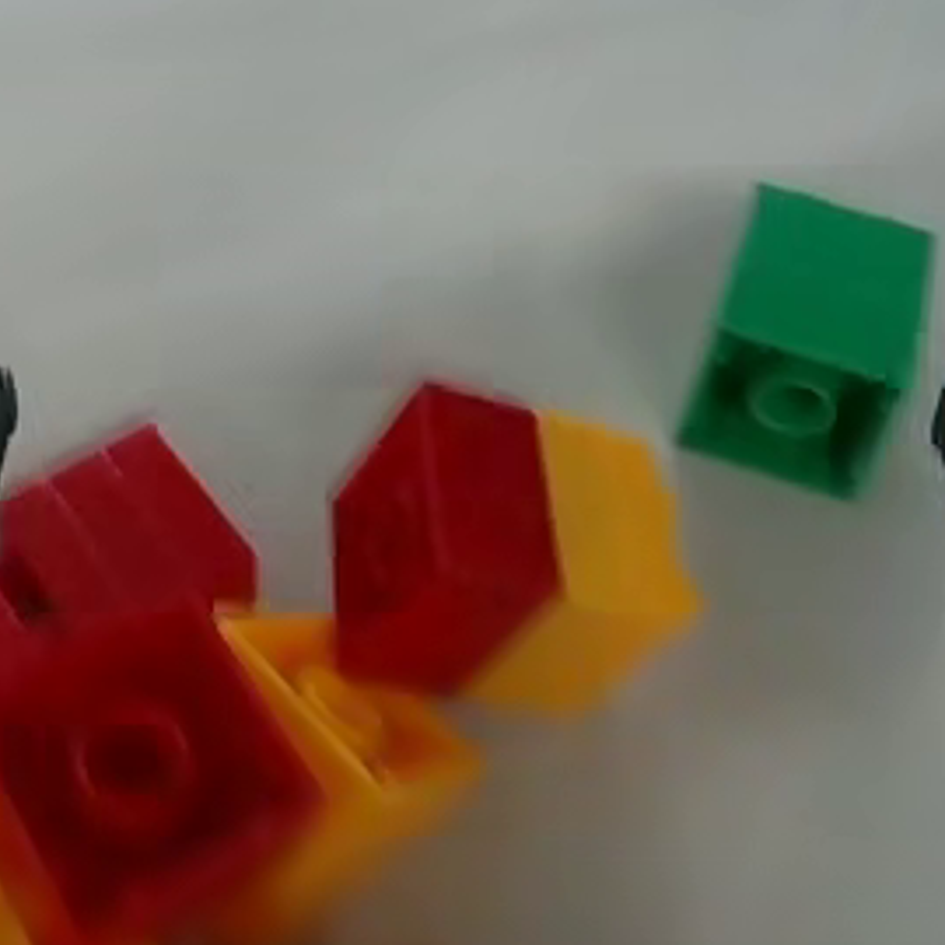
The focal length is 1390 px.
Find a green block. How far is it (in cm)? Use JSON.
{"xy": [820, 323], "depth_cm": 20.8}
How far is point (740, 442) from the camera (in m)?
0.215
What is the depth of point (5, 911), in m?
0.137
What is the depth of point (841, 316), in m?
0.210
